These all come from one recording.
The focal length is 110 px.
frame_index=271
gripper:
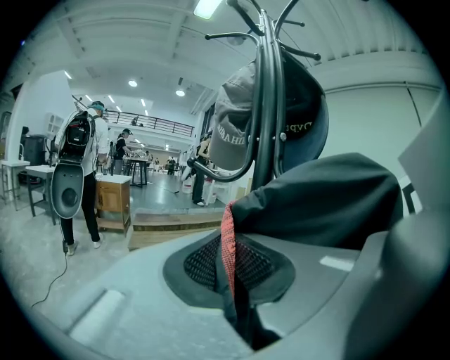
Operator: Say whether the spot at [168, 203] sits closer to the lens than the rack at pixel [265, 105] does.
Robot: no
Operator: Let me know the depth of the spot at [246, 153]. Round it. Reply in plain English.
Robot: Around 6 inches.
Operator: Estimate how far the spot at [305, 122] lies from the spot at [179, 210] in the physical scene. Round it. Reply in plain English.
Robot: Estimated: 78 inches.
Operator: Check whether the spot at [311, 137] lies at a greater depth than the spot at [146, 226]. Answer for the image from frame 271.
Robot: no
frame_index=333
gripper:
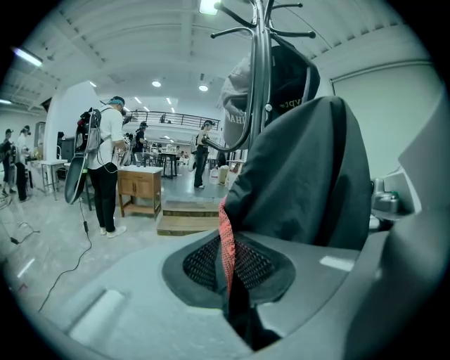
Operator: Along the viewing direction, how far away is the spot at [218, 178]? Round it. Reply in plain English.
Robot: It's 122 inches away.
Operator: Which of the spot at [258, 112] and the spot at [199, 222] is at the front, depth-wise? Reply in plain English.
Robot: The nearer one is the spot at [258, 112].
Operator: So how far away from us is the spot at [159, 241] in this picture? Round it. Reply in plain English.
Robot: Maybe 42 inches.
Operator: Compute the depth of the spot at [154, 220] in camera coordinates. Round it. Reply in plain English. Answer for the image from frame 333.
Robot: It's 55 inches away.
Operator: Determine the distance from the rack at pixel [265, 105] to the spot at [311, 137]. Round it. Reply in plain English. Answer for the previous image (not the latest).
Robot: About 3 inches, straight-line.
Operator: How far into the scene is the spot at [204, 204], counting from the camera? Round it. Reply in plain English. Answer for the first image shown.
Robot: The depth is 85 inches.
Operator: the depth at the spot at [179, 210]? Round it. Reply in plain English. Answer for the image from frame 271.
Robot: About 69 inches.
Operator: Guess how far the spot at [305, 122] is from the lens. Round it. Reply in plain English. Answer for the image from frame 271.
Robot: That's 6 inches.
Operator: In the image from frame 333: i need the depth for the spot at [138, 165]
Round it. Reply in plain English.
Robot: It's 59 inches away.
